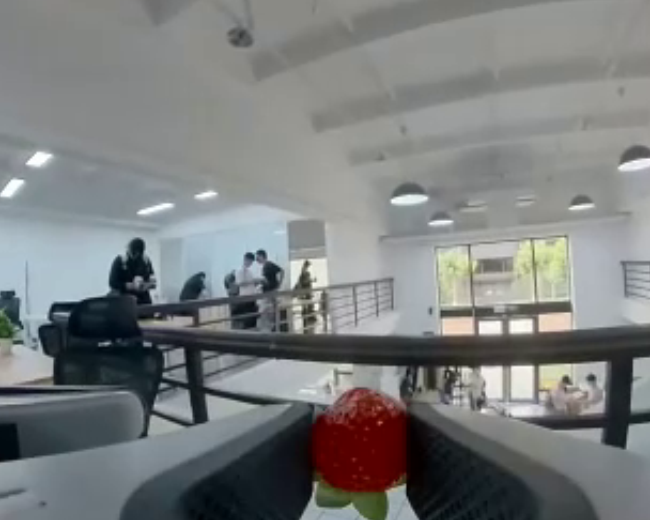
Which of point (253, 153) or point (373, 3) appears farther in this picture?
point (253, 153)

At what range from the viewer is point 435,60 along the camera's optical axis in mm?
3435

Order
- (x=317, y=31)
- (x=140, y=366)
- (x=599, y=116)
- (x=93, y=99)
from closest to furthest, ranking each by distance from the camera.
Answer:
(x=140, y=366) < (x=93, y=99) < (x=317, y=31) < (x=599, y=116)

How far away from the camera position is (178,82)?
113.59 inches

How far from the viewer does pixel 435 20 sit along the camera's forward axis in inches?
102.43

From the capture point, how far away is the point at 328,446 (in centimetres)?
9.7

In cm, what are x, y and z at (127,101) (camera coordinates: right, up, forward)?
(-175.6, 134.4, 245.4)

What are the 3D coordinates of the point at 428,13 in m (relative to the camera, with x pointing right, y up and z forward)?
(0.982, 2.449, 2.605)

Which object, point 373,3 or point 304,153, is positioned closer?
point 373,3

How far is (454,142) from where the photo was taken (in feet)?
16.667

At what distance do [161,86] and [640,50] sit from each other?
18.109ft

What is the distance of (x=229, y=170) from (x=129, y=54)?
1.569 m

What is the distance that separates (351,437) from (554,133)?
590.9cm

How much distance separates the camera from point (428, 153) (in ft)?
17.927

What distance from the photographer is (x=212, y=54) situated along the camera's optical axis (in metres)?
3.051

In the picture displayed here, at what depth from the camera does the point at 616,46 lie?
2.473 metres

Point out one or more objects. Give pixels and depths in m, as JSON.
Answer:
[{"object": "strawberry", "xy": [364, 441], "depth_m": 0.093}]

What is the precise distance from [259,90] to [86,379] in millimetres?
3870
